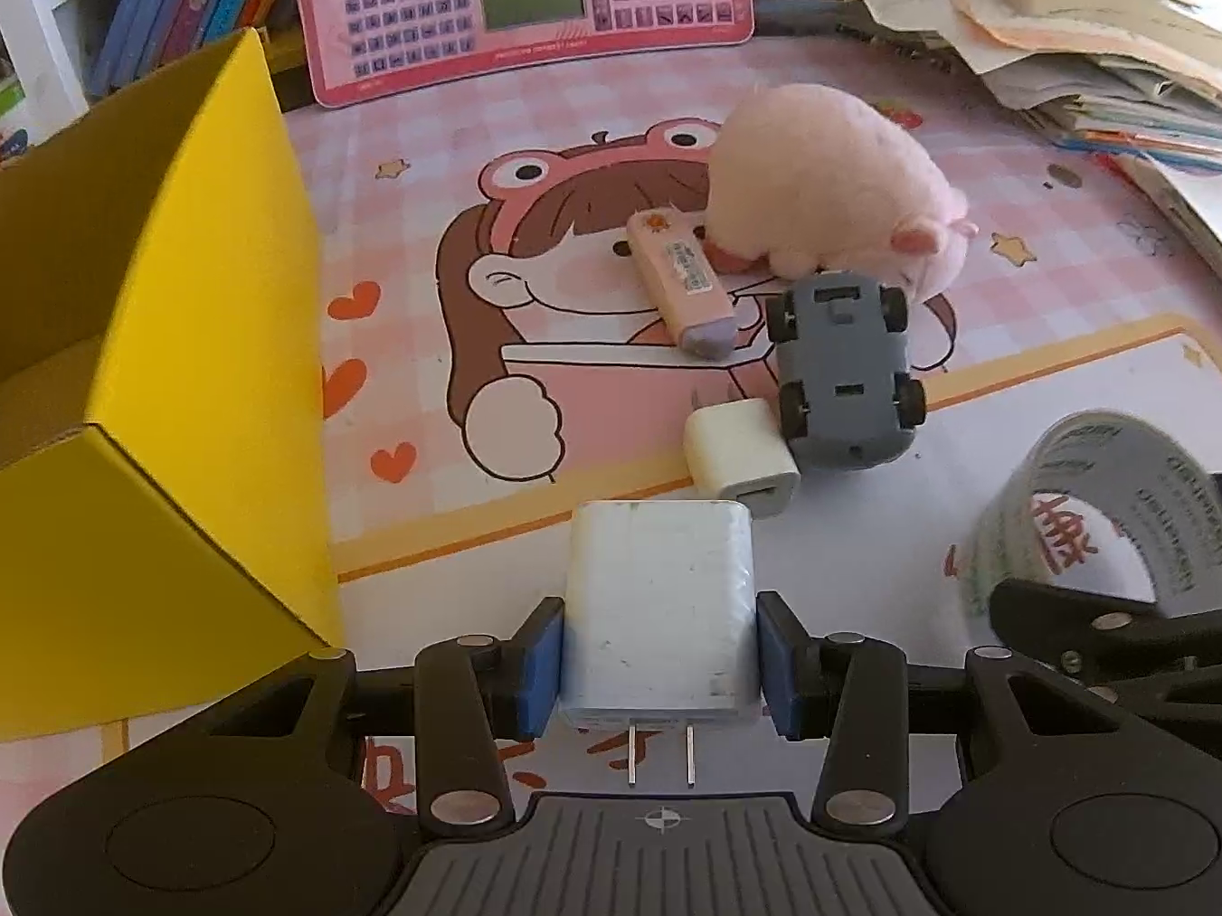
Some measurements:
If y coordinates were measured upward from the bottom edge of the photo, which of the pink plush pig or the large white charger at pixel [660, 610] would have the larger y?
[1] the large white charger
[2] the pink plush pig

2

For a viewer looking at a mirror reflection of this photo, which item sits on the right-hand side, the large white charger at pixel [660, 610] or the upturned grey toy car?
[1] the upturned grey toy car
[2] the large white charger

2

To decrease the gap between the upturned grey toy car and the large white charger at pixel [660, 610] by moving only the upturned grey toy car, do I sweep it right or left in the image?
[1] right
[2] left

2

